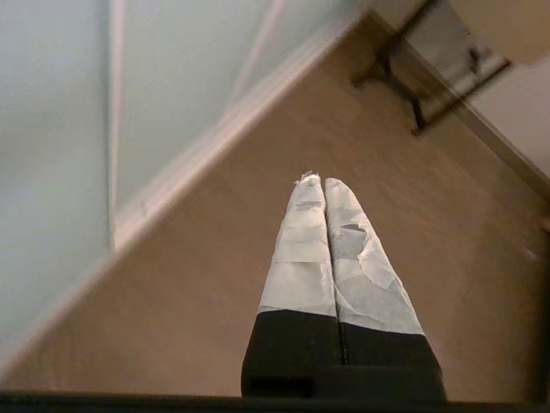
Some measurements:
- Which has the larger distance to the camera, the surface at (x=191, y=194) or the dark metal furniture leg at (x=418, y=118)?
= dark metal furniture leg at (x=418, y=118)
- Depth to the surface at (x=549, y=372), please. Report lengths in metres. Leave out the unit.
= 1.167
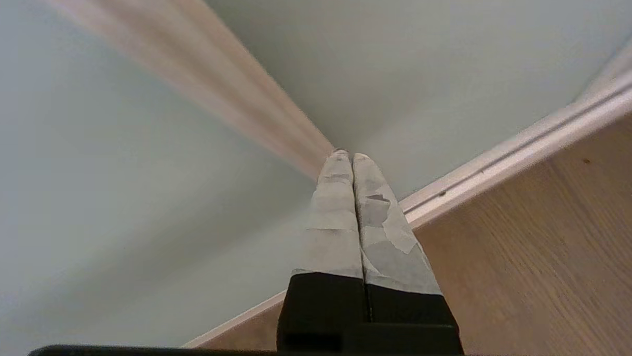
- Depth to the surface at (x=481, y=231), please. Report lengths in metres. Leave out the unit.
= 0.699
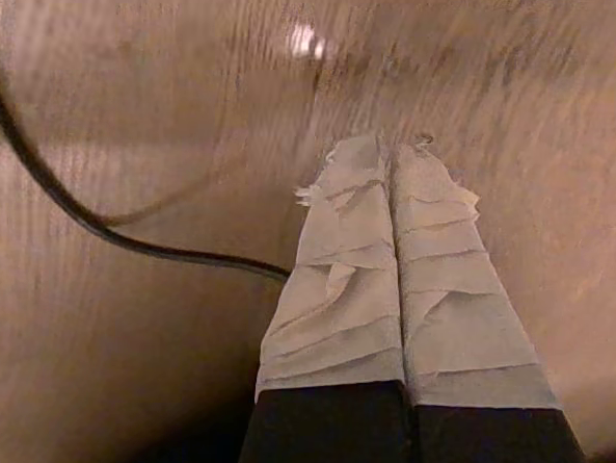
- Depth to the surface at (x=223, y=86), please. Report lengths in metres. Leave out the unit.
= 0.441
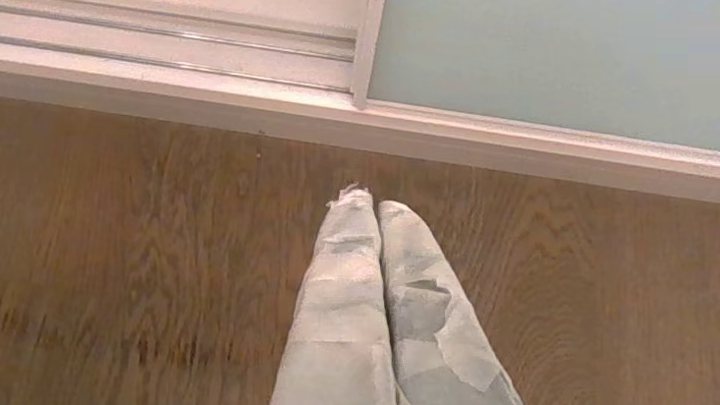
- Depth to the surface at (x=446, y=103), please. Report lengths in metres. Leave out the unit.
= 0.699
